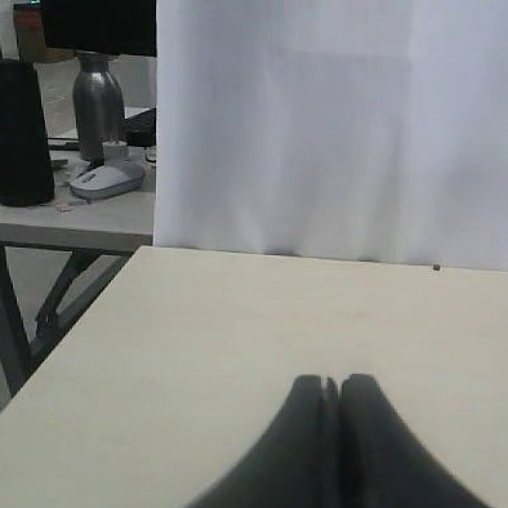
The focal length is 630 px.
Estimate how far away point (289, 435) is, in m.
0.09
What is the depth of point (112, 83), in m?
0.96
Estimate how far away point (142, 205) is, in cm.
83.8
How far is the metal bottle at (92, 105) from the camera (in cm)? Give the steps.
Physical size ≈ 7.0 cm
Edge pixels: (74, 108), (122, 102)
Apparent size = sqrt((122 - 74)^2 + (108 - 102)^2) = 48 px
Depth = focal length * physical size / apparent size = 630 * 7.0 / 48 = 91.9 cm
